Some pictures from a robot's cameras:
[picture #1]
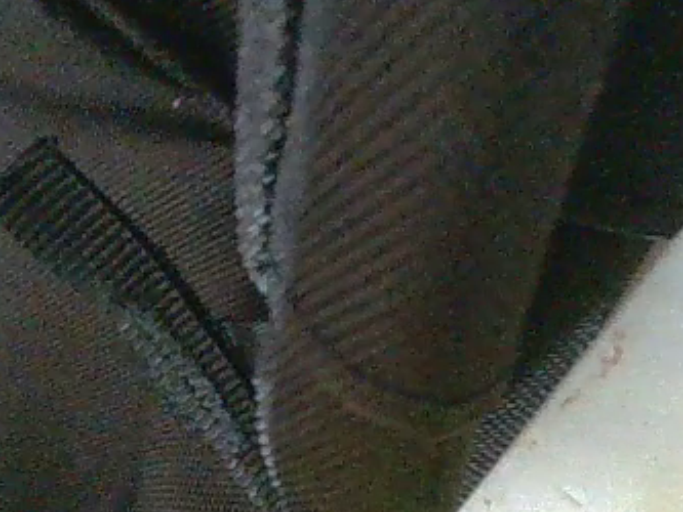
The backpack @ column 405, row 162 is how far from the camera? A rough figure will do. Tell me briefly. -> 3 inches.
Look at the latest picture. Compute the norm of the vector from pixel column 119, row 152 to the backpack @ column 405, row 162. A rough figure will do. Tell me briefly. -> About 3 inches apart.
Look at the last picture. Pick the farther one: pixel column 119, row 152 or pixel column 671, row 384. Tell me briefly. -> I think pixel column 119, row 152.
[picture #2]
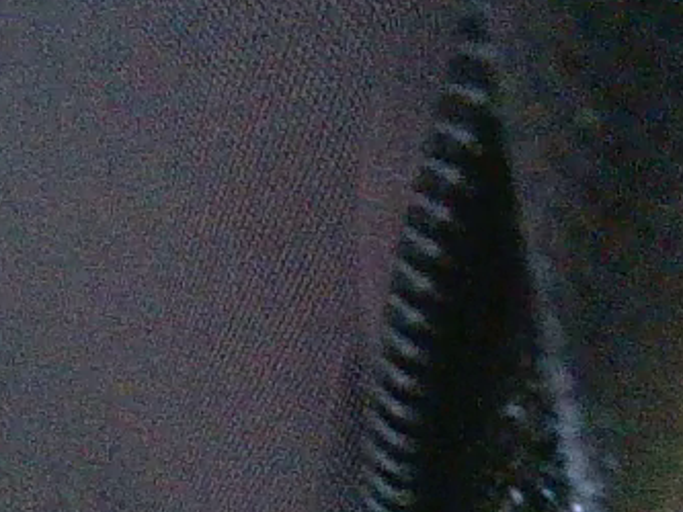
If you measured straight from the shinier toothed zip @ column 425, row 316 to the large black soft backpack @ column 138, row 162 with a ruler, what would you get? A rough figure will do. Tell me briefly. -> About 4 inches, straight-line.
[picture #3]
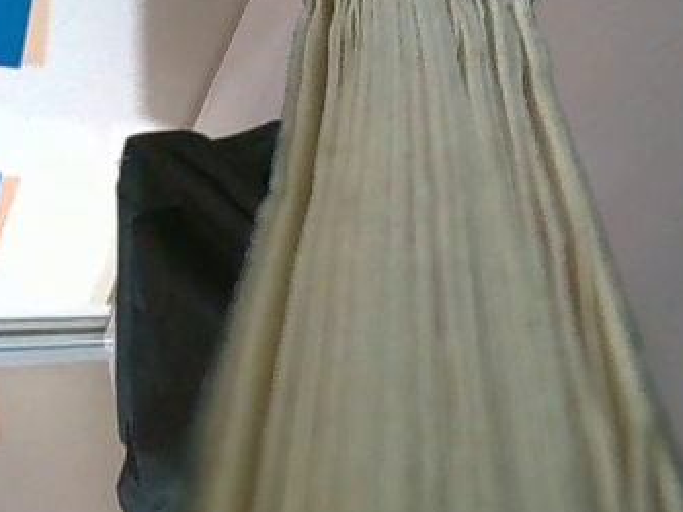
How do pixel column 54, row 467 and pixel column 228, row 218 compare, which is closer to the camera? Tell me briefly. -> Closer: pixel column 228, row 218
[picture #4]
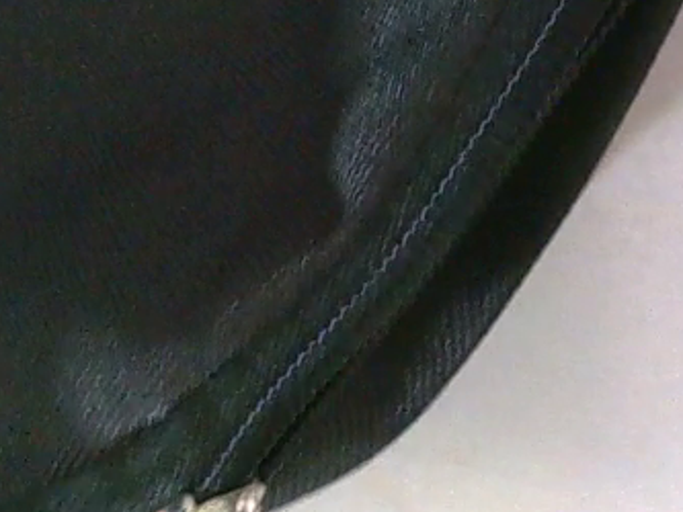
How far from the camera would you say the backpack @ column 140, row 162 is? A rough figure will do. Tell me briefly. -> That's 6 inches.
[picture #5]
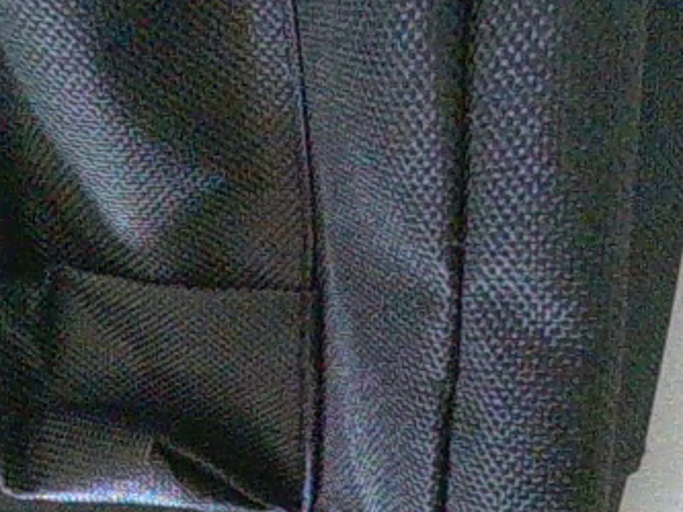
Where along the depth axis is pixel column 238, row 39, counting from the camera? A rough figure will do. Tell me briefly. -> Estimated at 5 inches.
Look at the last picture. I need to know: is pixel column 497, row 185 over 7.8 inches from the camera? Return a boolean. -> False
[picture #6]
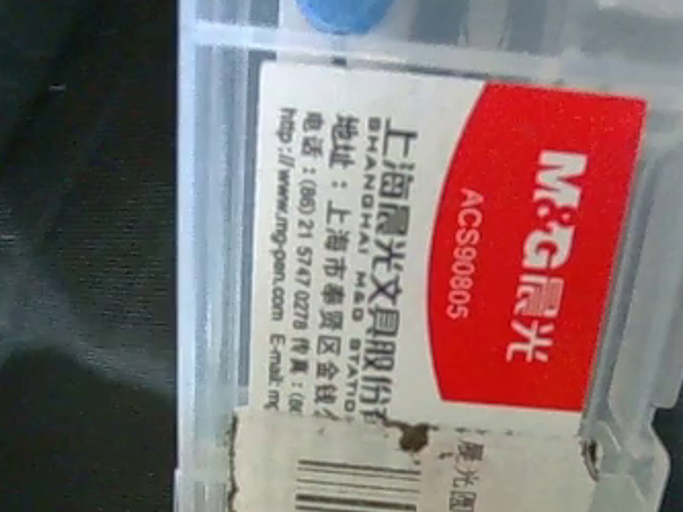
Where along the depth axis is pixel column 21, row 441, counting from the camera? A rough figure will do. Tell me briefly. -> It's 8 inches away.
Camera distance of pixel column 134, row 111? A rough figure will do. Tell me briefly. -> The camera is 8 inches from pixel column 134, row 111.
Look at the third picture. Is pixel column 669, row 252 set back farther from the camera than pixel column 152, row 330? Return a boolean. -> False
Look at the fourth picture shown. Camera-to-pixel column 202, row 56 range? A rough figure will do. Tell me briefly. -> It's about 6 inches away.
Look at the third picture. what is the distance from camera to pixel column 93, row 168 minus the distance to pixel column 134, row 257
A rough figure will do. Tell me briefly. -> Depth difference is 12 inches.
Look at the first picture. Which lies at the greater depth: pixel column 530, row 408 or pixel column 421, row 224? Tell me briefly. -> Pixel column 530, row 408 is the farther one.
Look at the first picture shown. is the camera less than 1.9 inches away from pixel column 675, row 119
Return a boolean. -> False
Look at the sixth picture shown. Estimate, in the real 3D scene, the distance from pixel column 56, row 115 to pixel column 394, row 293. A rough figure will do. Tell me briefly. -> The distance is about 6 inches.
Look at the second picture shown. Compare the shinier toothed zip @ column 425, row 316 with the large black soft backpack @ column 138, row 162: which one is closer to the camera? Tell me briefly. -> It's the shinier toothed zip.
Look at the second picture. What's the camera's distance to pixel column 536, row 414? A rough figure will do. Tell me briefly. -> Around 2 inches.
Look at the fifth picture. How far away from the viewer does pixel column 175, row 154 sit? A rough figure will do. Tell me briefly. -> Its depth is about 5 inches.
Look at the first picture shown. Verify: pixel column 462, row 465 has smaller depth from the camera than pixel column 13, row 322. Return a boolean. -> True
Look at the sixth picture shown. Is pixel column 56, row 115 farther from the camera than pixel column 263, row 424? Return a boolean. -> True
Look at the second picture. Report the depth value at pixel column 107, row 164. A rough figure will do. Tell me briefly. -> Roughly 6 inches from the viewpoint.
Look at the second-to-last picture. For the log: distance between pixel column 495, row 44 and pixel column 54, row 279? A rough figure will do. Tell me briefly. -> Around 4 inches.
